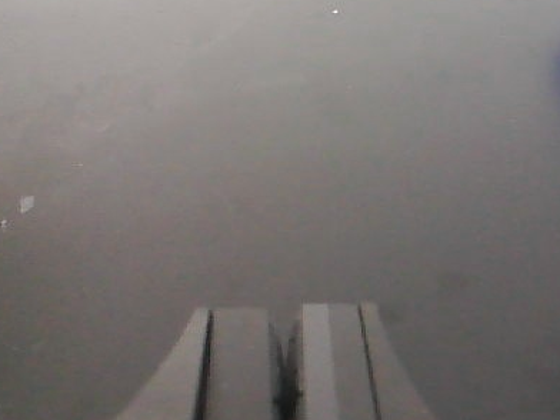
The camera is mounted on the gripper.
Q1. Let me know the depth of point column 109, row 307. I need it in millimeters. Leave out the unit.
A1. 314

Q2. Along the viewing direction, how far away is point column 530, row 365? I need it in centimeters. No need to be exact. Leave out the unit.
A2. 26

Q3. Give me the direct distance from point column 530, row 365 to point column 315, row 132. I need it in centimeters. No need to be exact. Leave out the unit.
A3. 19

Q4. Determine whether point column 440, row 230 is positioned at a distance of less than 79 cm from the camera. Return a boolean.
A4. True

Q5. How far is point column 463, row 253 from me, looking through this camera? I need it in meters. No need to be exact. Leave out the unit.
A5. 0.31

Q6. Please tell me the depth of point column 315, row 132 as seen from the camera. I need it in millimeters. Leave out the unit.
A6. 401

